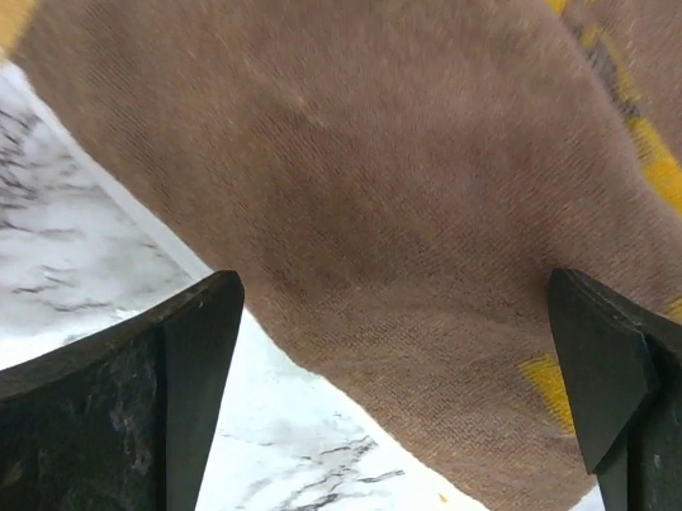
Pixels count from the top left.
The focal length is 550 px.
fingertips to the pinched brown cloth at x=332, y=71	6 cm
